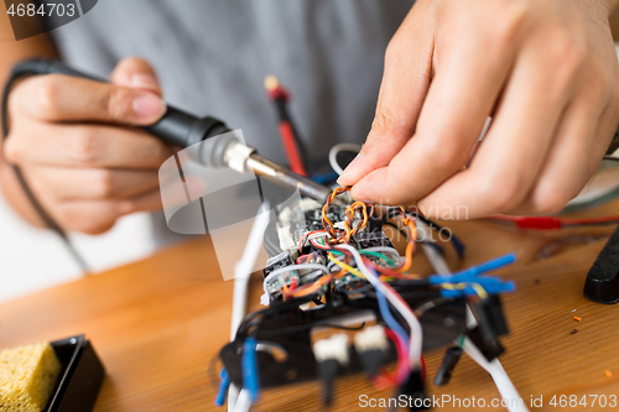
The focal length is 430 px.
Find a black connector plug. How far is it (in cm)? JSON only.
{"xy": [331, 361], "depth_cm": 13.4}
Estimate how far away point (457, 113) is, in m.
0.166
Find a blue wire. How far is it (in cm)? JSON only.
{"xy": [389, 314], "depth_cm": 14.9}
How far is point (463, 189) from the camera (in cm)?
17.7
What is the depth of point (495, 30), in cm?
15.8
